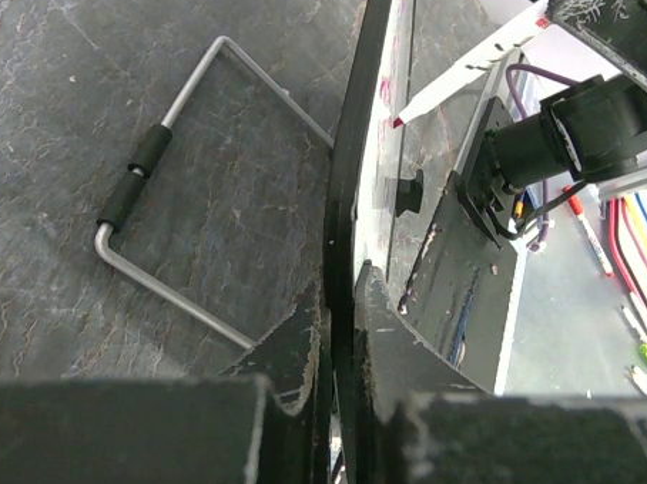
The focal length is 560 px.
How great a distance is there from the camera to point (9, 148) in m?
0.21

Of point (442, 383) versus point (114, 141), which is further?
point (114, 141)

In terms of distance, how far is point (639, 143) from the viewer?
0.42 metres

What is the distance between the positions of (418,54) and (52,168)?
37.5 cm

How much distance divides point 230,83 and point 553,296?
17.00 inches

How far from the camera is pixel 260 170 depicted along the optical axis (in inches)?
12.18

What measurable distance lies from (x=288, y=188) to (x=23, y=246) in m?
0.15

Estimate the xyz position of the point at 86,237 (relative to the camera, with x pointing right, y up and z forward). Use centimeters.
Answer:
(-9.4, 0.2, 22.6)

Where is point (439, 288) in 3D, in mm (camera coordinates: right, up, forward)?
(87, -34, 415)

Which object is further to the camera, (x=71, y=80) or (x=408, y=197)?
(x=408, y=197)

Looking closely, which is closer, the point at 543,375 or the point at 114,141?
the point at 114,141

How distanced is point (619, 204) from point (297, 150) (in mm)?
718

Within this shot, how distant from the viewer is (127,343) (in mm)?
227

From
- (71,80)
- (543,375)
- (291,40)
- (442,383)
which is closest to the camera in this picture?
(442,383)

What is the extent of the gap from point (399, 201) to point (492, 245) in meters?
0.16

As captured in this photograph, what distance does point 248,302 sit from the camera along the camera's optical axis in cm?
27.8

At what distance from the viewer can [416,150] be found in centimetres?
45.2

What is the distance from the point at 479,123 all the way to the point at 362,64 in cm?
47.4

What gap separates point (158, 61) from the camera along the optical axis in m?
0.28

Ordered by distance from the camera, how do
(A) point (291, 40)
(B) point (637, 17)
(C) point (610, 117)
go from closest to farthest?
(B) point (637, 17)
(A) point (291, 40)
(C) point (610, 117)

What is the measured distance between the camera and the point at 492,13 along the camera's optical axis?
0.73 meters

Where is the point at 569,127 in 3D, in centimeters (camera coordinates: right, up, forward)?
(19.7, 9.2, 43.3)

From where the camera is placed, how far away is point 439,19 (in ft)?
1.89
